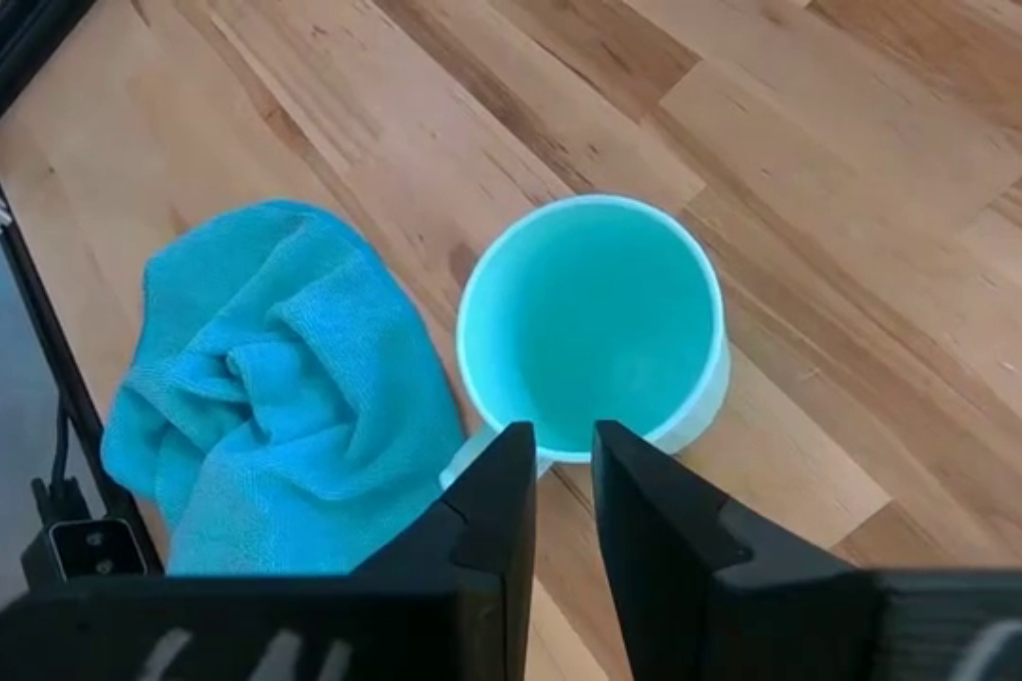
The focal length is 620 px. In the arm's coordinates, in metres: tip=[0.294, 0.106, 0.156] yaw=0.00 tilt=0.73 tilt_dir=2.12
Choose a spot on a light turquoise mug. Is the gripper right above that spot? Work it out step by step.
Light turquoise mug: pixel (589, 313)
Where the gripper would land: (704, 474)
Gap right in the image ≈ -0.041 m
Gap up in the image ≈ 0.069 m
Image right, in the arm's axes = (cos(yaw), sin(yaw)) = (cos(0.00), sin(0.00)) = (1.000, 0.000)
Image up, in the arm's axes = (-sin(yaw), cos(yaw)) = (0.000, 1.000)
Move = gap right × image right + gap up × image up = -0.041 × (1.000, 0.000) + 0.069 × (0.000, 1.000) = (-0.041, 0.069) m
New position = tip + move = (0.294, 0.106) + (-0.041, 0.069) = (0.253, 0.175) m
Length of the move = √((-0.041)² + 0.069²) = 0.080 m
Lined up (within 0.02 m)? 0.080 ≥ 0.02, so no
